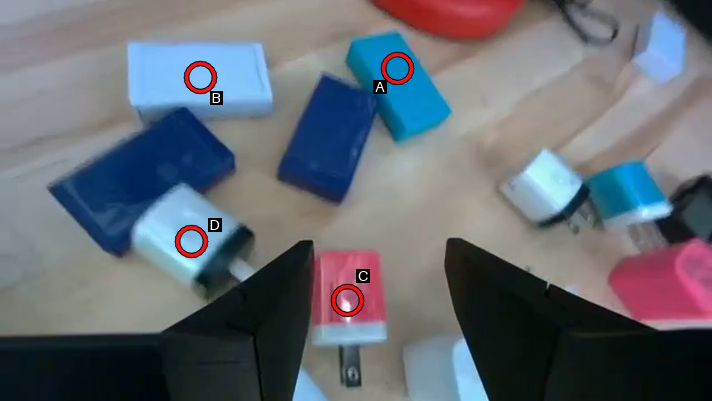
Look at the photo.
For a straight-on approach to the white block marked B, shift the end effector 0.083 m to the left and 0.049 m up.
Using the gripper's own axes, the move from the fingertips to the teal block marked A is 0.013 m to the right, 0.052 m up and 0.122 m forward.
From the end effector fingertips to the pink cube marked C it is 0.037 m.
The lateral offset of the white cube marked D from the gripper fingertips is 0.070 m to the left.
